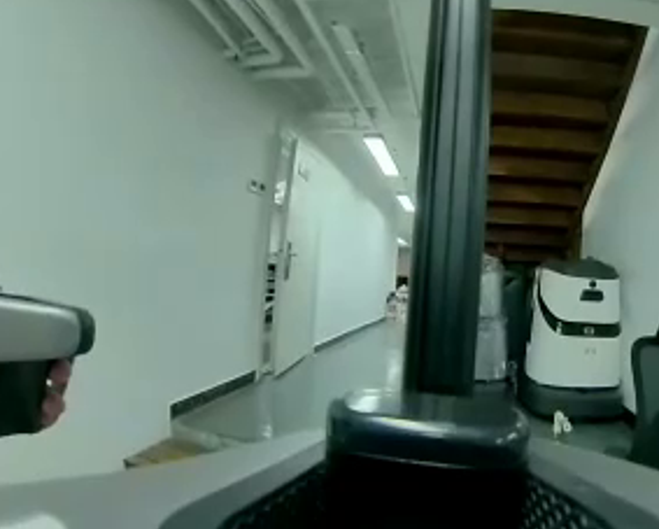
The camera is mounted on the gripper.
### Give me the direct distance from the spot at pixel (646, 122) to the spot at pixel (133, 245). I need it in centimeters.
296.6 centimeters.

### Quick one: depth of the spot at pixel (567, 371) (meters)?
1.802 meters.

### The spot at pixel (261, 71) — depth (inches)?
91.2 inches.

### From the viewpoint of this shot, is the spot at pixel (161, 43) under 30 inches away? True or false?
False.

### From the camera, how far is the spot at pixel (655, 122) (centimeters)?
137.7 centimeters.

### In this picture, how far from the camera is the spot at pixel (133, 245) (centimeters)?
172.3 centimeters.

